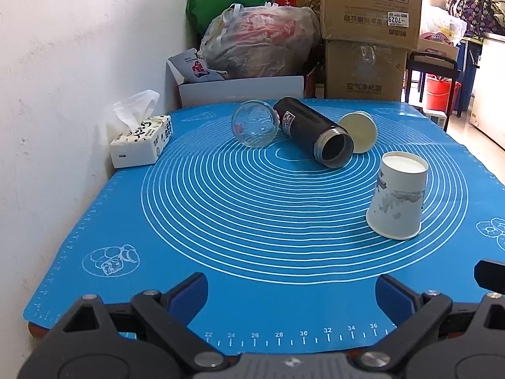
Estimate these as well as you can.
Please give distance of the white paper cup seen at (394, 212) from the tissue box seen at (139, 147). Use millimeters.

Around 415 millimeters.

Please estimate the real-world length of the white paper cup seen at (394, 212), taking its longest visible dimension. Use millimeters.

Around 96 millimeters.

